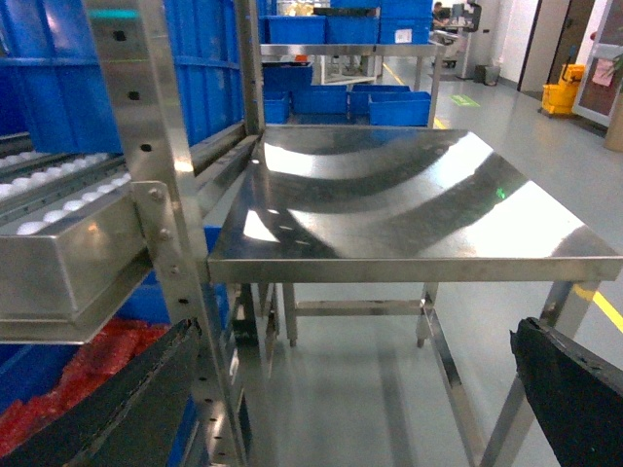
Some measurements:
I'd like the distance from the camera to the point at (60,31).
approximately 67.0 cm
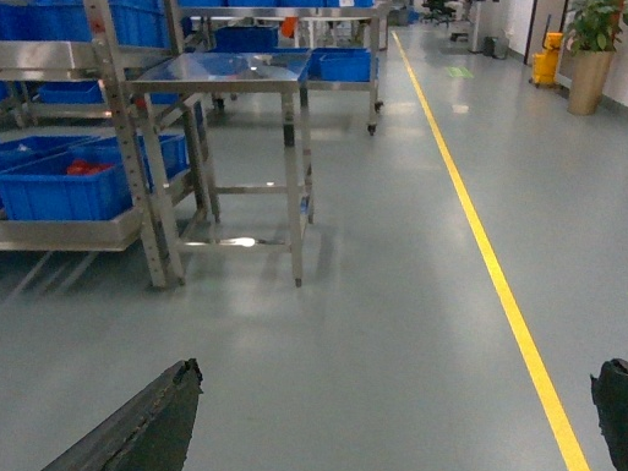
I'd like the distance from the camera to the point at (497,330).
approximately 163.7 cm
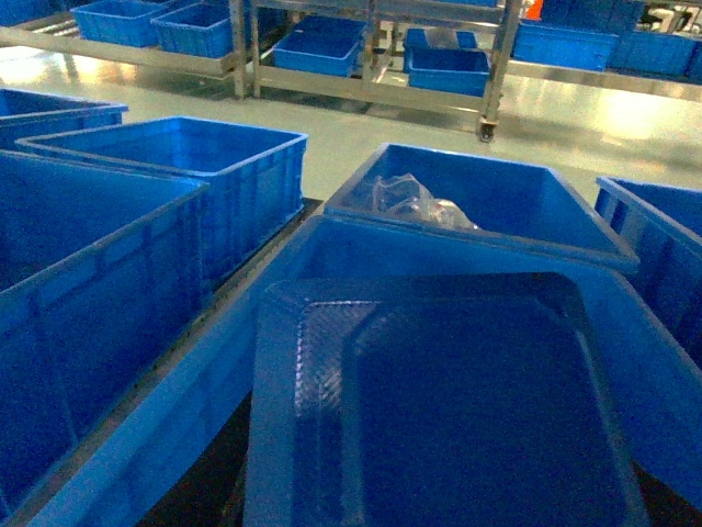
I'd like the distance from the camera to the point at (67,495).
approximately 16.7 cm
